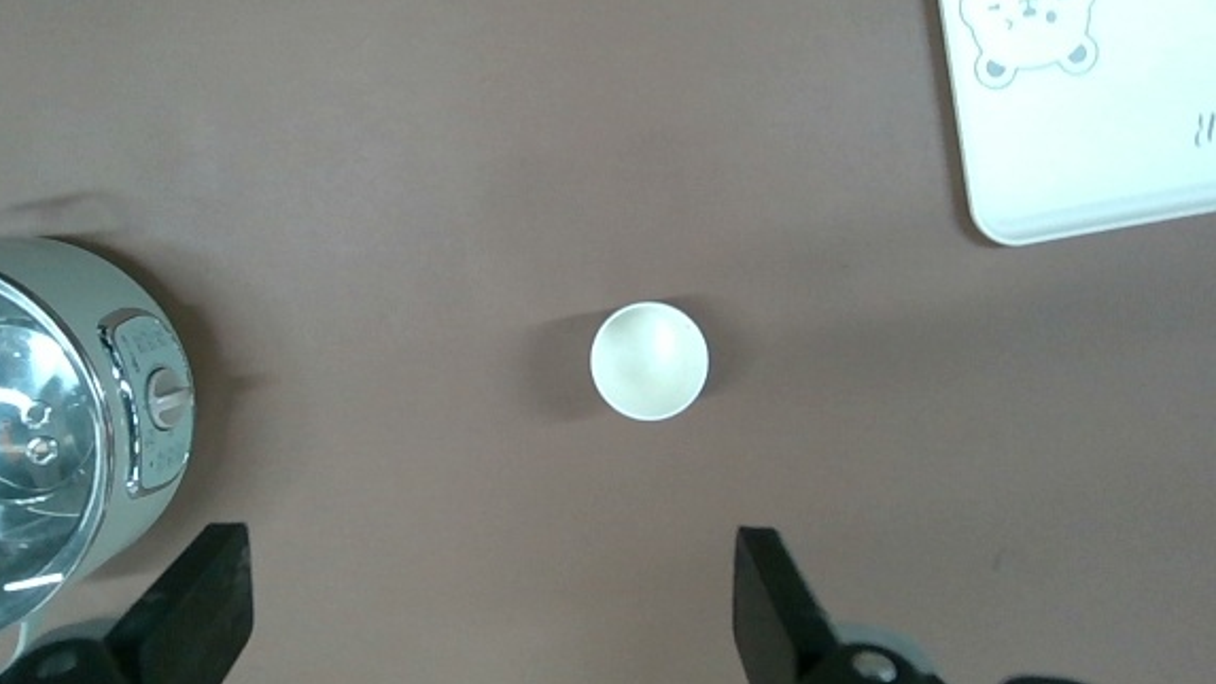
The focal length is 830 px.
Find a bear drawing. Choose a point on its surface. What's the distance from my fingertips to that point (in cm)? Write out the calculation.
Where the fingertips would meet: pixel (492, 571), depth ≈ 16.4 cm
Bear drawing: pixel (1026, 15), depth ≈ 60.6 cm
Forward = object depth − fingertip depth = 60.6 − 16.4 = 44.2 cm
Right of the fingertips ≈ 36.9 cm
Down from the fingertips ≈ -24.3 cm
Straight-line distance = √(forward² + right² + down²) = √(44.2² + 36.9² + (-24.3)²) = 62.5 cm
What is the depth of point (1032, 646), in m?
0.632
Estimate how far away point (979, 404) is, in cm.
62.3
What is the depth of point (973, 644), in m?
0.632
